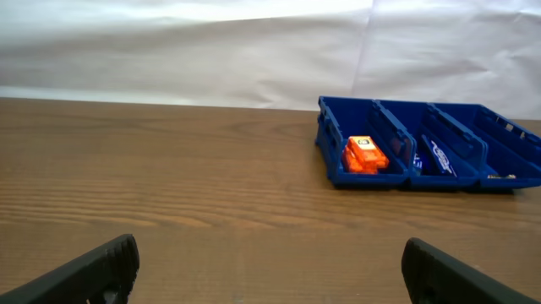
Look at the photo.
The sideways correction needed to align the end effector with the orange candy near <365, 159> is 12.2cm right.
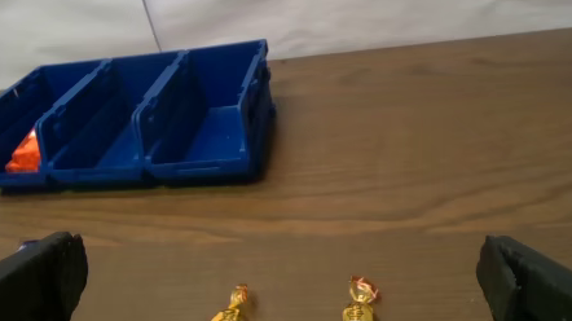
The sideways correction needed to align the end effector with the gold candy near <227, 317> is 3.9cm left.
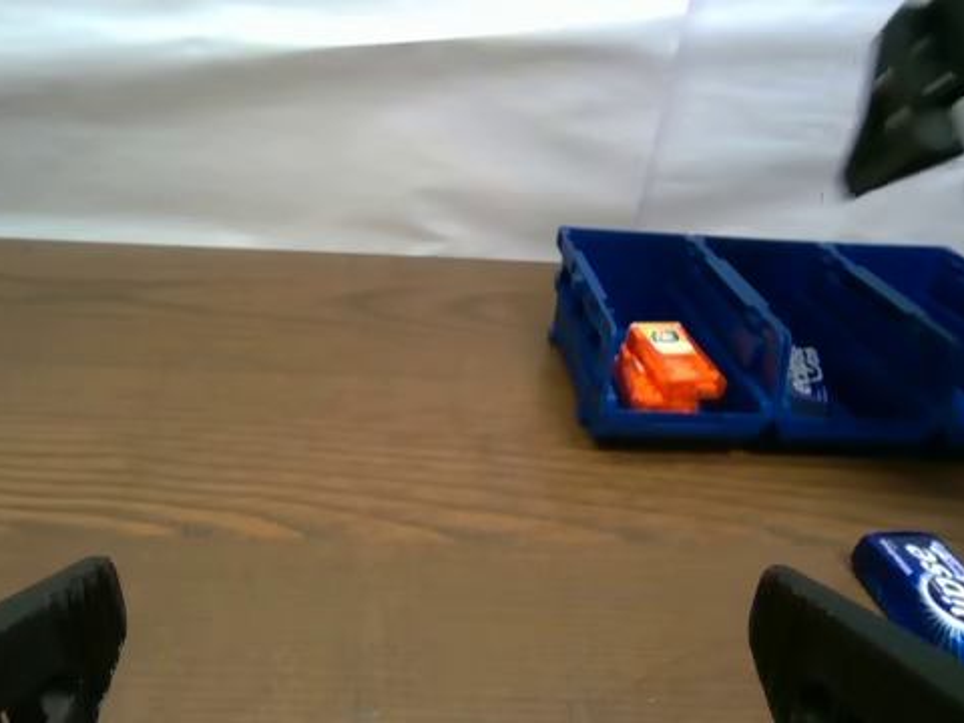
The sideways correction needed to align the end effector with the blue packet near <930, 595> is 20.8cm right.
